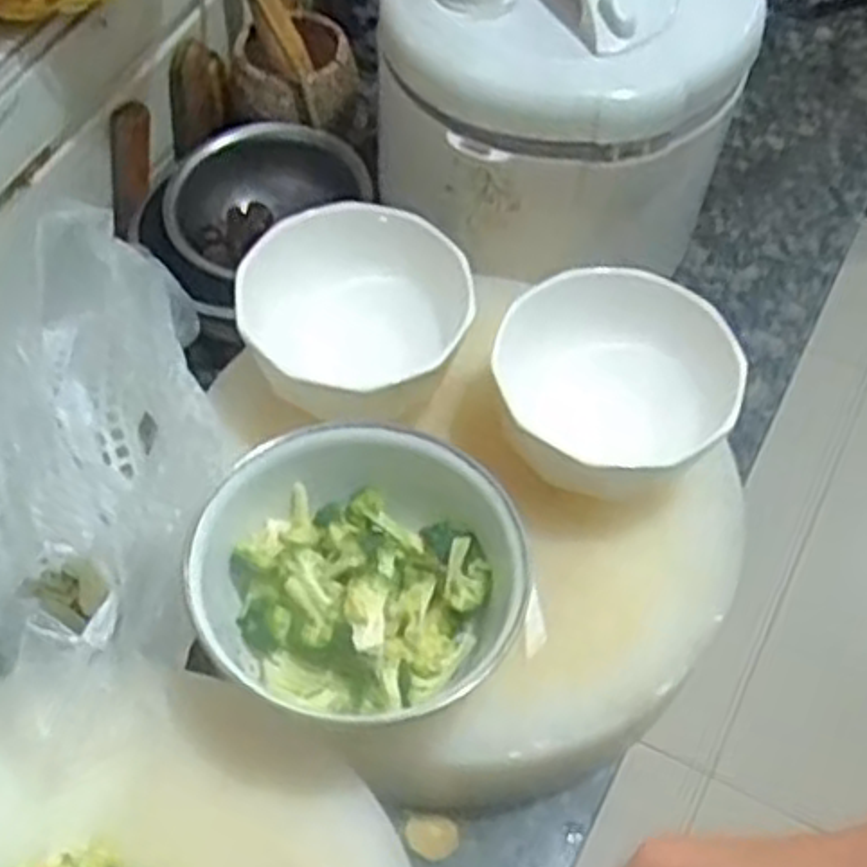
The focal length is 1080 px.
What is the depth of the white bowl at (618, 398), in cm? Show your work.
Endpoints: (491, 372), (747, 372)
Physical size ≈ 16.6 cm
Size in pixels = 747 − 491 = 256 px
Distance = focal length × physical size ÷ size in pixels = 1080 × 16.6 ÷ 256 = 70.0 cm
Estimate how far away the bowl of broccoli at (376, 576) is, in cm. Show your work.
Endpoints: (183, 576), (529, 576)
Physical size ≈ 20.2 cm
Size in pixels = 529 − 183 = 346 px
Distance = focal length × physical size ÷ size in pixels = 1080 × 20.2 ÷ 346 = 63.1 cm
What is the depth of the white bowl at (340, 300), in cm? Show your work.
Endpoints: (234, 312), (475, 312)
Physical size ≈ 15.9 cm
Size in pixels = 475 − 234 = 241 px
Distance = focal length × physical size ÷ size in pixels = 1080 × 15.9 ÷ 241 = 71.3 cm
